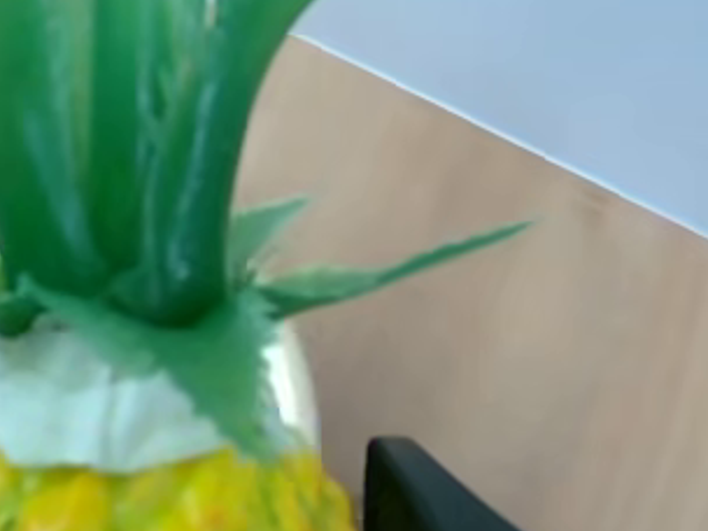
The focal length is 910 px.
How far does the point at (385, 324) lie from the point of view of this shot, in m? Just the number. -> 0.319
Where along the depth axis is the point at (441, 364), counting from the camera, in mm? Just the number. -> 316
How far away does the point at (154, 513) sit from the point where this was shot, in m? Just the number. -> 0.084
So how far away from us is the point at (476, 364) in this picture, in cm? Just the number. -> 31.8
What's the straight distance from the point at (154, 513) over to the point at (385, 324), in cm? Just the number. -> 23.8
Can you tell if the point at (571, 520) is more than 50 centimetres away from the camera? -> No
